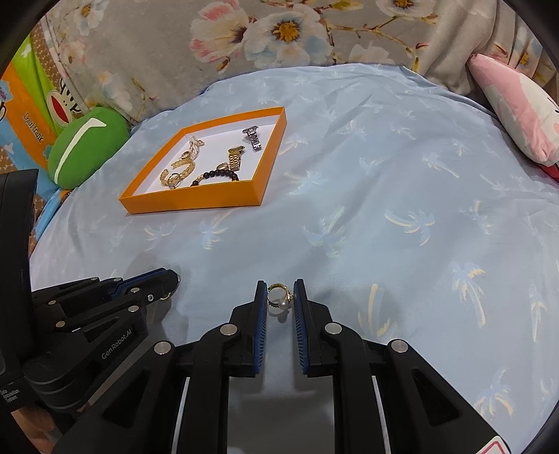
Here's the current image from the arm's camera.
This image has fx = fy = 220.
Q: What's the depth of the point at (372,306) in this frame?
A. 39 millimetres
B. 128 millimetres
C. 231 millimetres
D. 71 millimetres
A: B
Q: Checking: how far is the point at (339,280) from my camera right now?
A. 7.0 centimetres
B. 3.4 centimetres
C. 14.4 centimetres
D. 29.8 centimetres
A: C
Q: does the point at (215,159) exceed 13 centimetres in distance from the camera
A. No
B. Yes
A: B
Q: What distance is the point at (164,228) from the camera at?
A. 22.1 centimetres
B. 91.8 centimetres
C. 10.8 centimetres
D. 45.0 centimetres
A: A
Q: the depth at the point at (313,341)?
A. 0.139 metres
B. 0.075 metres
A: B
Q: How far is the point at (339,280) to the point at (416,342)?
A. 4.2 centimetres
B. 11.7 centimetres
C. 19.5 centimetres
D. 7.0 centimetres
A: D
